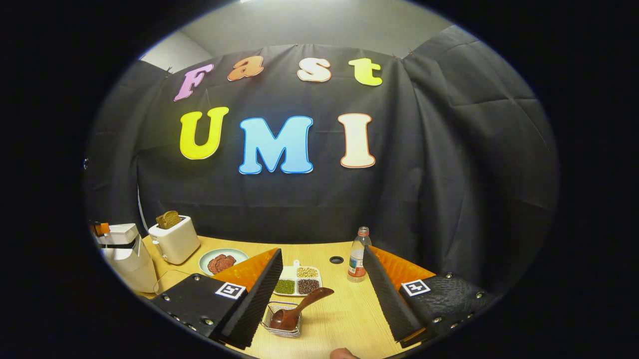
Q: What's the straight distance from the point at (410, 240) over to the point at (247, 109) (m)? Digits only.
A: 1.041
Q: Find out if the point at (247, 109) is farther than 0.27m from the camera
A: yep
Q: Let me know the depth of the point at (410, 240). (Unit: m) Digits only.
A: 0.617
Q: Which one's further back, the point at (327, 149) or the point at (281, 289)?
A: point at (327, 149)
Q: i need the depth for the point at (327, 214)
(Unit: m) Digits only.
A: 0.719
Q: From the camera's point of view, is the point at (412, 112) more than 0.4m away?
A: yep
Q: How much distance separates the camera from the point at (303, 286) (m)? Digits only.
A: 0.375
